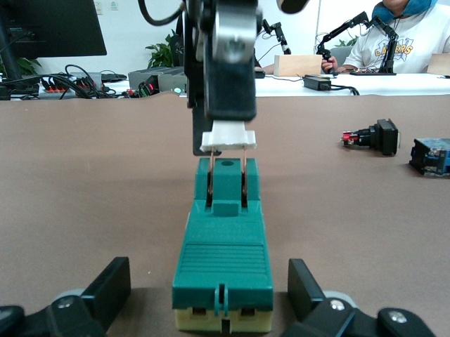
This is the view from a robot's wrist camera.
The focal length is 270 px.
Which direction, up or down in its own view, must the hand go to point right at the load switch?
=> Up
sideways offset the load switch vs gripper
=> Right by 0.8 cm
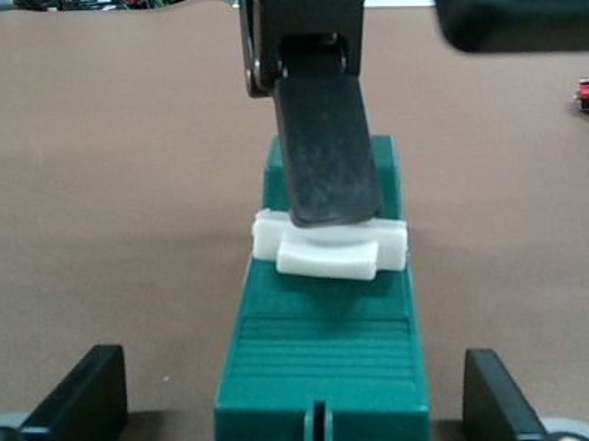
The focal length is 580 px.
Which direction, up or down in its own view, must the hand go to point right at the load switch located at 322,358?
=> Up
sideways offset the white toggle located at 331,245 vs gripper
=> Right by 1.0 cm
